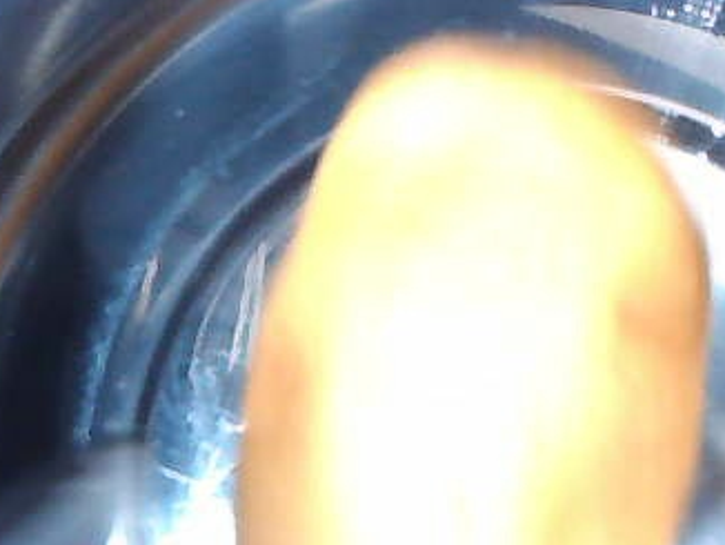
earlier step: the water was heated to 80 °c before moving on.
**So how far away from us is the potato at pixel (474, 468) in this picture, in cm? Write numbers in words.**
nine centimetres

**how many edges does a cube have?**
a cube has 12 edges.

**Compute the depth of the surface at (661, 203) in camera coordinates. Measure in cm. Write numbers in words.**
ten centimetres

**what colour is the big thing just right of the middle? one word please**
yellow

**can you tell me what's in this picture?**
a blurry, brightly lit yellow-orange rounded object, maybe a potato, very close to the camera in front of a shiny, curved dark surface.

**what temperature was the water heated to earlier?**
80 °c

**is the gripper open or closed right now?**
can't tell, gripper isn't visible

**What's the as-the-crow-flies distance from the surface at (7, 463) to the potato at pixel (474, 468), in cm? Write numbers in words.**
ten centimetres

